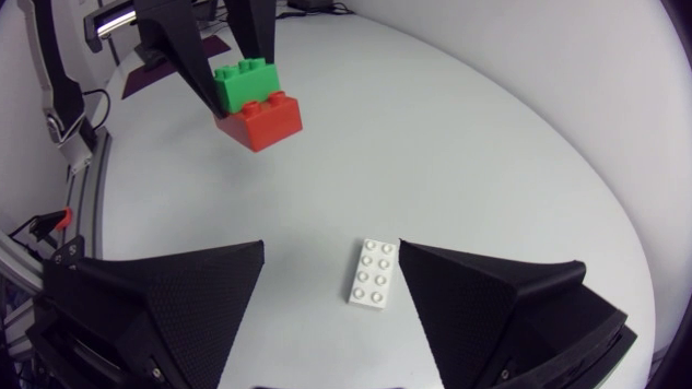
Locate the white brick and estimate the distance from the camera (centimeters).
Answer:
(374,273), 21.6 centimeters

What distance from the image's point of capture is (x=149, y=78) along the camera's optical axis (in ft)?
1.605

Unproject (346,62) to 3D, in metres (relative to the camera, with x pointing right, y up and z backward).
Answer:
(0.002, 0.294, -0.503)

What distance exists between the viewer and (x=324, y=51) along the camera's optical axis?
538 mm

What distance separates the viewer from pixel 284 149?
1.075ft

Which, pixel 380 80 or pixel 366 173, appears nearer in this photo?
pixel 366 173

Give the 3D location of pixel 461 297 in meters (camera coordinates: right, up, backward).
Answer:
(0.036, -0.032, -0.066)

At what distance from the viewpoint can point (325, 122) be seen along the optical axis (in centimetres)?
36.5

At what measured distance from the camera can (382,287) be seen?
0.683 ft

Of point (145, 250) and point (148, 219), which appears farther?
point (148, 219)

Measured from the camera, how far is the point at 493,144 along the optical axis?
14.44 inches

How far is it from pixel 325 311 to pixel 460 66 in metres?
0.662

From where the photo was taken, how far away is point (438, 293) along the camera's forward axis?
0.079 metres

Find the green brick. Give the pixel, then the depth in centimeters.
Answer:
(247,80), 11.3 centimeters

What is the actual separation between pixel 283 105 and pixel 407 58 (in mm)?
555

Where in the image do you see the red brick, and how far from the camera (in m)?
(262, 121), 0.114 m

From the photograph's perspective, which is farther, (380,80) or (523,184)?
(380,80)

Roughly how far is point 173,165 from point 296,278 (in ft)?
0.819

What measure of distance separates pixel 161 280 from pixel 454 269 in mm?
81

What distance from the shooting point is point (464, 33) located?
529 mm
